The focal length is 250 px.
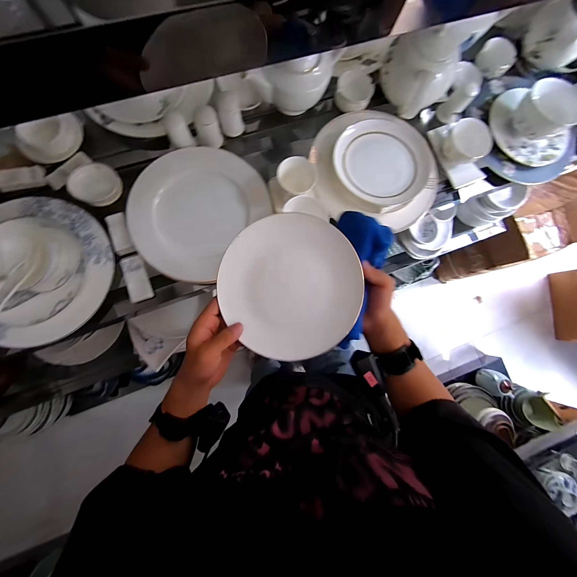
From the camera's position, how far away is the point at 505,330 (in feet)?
5.424

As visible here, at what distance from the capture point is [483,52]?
58.1cm

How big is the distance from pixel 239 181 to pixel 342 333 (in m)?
0.350

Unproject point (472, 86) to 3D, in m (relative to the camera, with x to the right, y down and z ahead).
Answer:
(0.378, -0.416, 0.513)

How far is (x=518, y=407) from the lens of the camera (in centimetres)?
126.1

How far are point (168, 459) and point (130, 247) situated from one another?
14.13 inches

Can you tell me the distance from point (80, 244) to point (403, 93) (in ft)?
2.291

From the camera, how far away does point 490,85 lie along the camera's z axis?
1.913 ft

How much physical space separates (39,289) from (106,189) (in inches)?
8.14

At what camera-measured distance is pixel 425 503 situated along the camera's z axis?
8.75 inches

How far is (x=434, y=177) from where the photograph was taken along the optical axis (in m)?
0.515

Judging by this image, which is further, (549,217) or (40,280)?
(549,217)

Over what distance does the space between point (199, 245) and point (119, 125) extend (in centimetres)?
28.2

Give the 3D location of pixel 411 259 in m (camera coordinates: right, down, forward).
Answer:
(0.422, -0.099, 0.852)

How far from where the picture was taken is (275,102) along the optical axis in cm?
49.3

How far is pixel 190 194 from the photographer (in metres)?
0.469

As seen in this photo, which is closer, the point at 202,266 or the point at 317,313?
the point at 317,313

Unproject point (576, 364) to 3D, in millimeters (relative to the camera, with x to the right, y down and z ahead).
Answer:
(1702, 451, 1472)

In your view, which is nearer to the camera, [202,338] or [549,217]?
[202,338]

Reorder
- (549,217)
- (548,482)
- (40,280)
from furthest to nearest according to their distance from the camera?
(549,217), (548,482), (40,280)

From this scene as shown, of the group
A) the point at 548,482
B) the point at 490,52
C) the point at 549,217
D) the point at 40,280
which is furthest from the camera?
the point at 549,217

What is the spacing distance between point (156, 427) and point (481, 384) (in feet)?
5.126

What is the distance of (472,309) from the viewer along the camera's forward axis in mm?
1762
